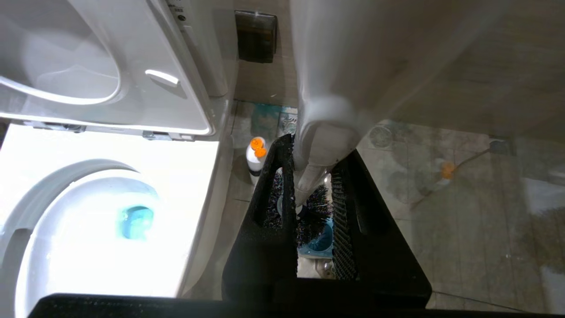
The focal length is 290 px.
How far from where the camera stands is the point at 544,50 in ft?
2.118

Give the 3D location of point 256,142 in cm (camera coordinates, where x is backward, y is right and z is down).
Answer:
(-71.6, -6.7, -3.5)

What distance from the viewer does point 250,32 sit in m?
0.628

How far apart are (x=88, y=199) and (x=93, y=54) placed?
1.138 ft

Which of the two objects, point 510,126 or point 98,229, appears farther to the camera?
point 510,126

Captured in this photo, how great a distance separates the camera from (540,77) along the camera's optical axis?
72.2 centimetres

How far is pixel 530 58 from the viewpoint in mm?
672

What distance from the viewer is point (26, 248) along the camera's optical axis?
531 mm

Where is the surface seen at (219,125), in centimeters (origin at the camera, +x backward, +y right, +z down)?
(-53.1, -11.9, -5.8)

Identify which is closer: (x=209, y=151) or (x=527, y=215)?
(x=209, y=151)

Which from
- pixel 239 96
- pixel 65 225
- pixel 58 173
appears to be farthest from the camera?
pixel 239 96

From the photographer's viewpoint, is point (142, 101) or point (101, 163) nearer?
point (142, 101)

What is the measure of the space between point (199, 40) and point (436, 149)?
90.7 centimetres

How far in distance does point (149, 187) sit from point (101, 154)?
4.44 inches

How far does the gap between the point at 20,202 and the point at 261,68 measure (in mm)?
626

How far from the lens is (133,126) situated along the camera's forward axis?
0.506 m

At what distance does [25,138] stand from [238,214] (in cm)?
55.8

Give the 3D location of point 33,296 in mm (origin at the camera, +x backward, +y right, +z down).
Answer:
(-520, -460, 260)

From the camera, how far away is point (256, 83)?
915 mm

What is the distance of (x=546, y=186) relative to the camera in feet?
3.086

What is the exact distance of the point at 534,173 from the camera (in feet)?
3.147

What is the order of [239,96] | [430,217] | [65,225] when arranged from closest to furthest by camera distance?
[65,225] < [430,217] < [239,96]

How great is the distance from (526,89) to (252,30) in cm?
74.9
